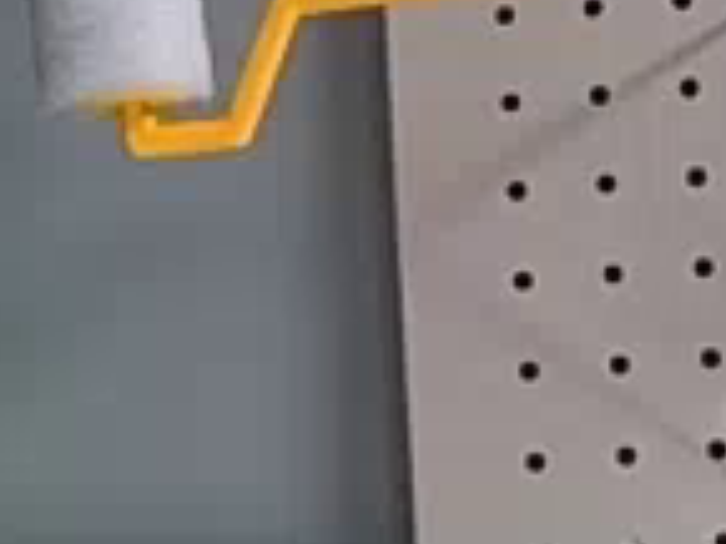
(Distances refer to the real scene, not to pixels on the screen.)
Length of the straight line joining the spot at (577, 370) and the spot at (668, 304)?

about 3.6 cm

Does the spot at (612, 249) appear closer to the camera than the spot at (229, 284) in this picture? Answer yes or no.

yes

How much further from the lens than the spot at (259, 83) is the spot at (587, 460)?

about 6.1 cm

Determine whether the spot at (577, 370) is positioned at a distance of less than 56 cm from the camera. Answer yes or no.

yes

